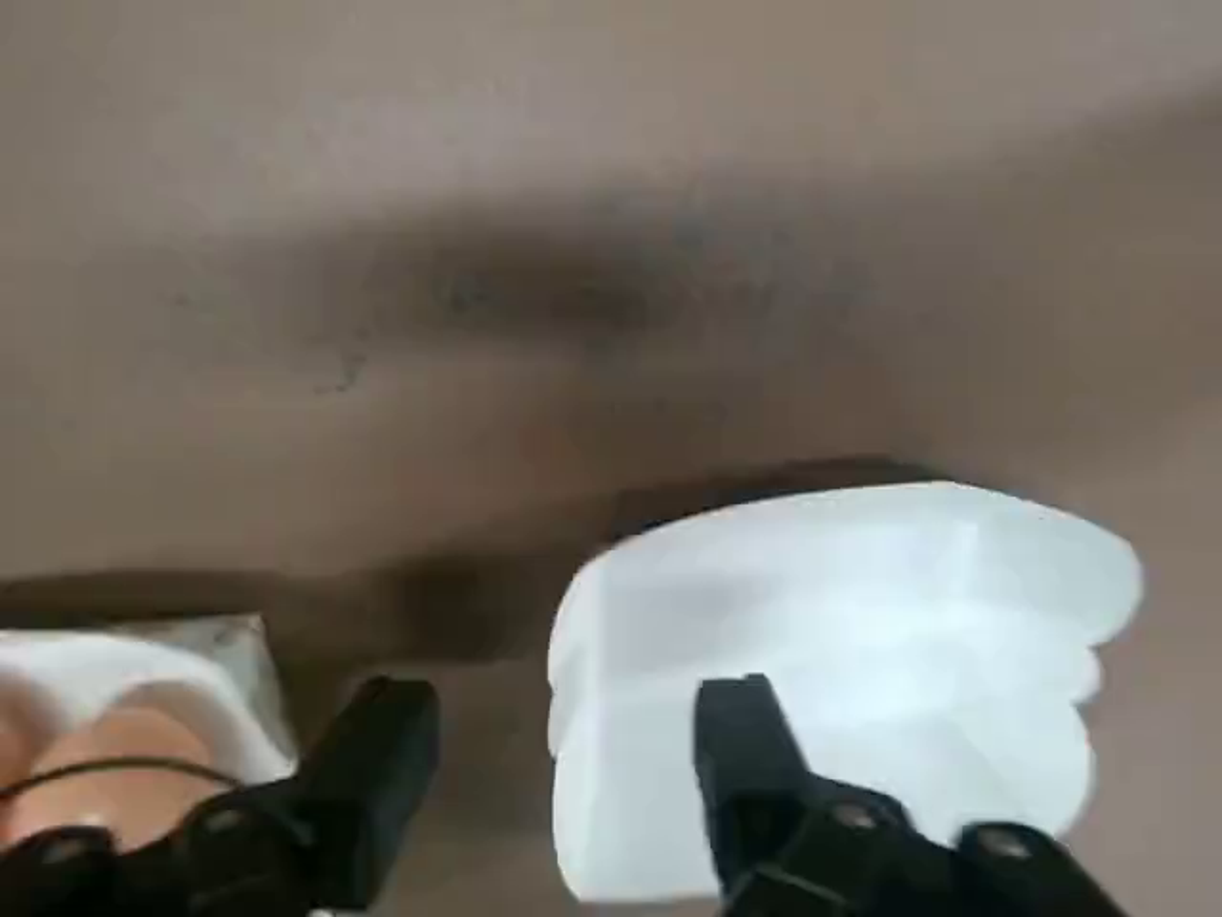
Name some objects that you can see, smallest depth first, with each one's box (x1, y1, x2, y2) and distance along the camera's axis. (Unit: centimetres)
brown egg: [8, 707, 225, 850]; 17.6 cm
white egg carton: [0, 617, 296, 783]; 18.9 cm

